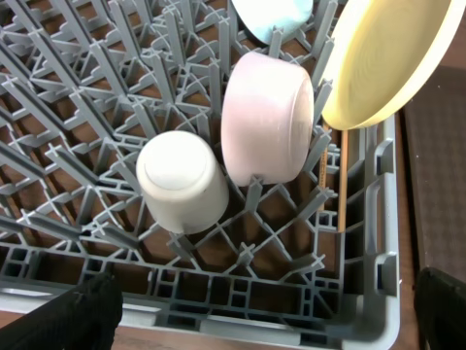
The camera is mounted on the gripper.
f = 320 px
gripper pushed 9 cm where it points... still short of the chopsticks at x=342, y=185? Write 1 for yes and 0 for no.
1
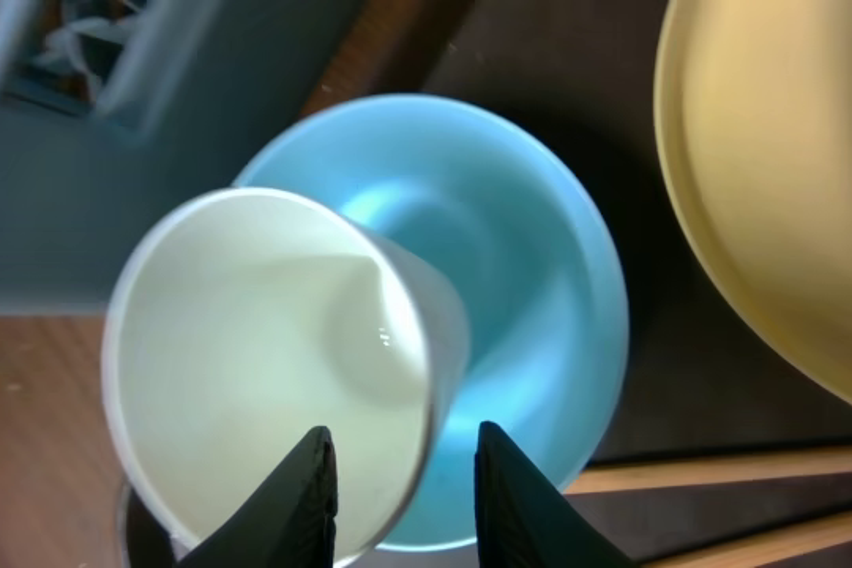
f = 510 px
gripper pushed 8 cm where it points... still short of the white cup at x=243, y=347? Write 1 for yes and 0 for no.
0
